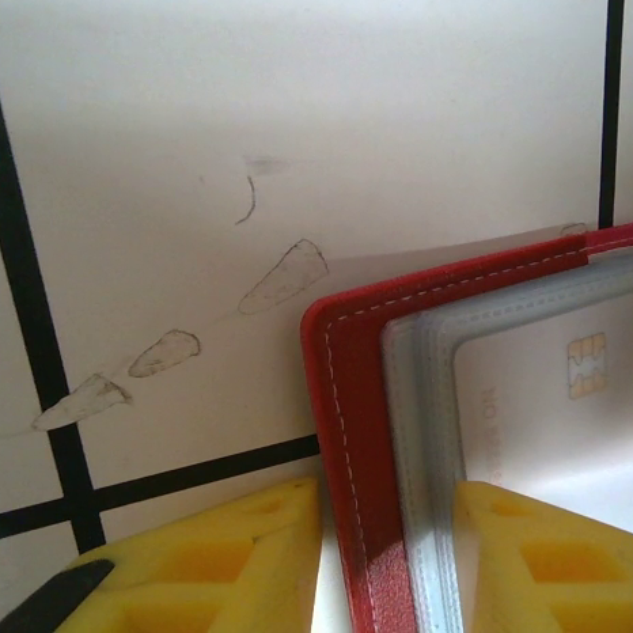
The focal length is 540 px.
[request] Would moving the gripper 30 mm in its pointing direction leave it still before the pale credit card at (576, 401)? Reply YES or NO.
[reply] NO
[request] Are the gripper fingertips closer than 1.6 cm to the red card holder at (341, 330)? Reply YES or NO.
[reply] NO
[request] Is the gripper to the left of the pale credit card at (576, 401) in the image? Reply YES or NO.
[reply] YES
